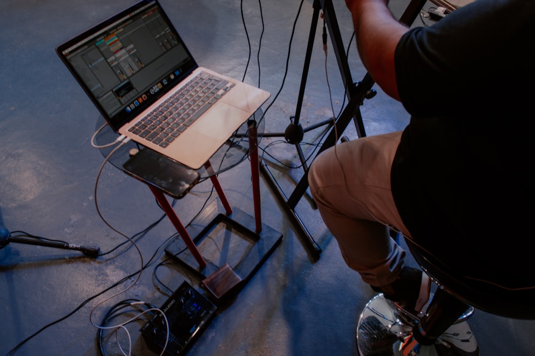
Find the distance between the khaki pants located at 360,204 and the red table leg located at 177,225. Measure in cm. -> Roughly 59.0 cm.
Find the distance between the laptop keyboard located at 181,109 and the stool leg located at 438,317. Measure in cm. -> Roughly 89.8 cm.
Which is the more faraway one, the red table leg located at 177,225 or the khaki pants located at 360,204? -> The red table leg.
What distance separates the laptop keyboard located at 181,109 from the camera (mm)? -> Roughly 1063 mm.
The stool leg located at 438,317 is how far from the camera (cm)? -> Roughly 100.7 cm.
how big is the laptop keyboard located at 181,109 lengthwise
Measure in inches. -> Roughly 11.1 in.
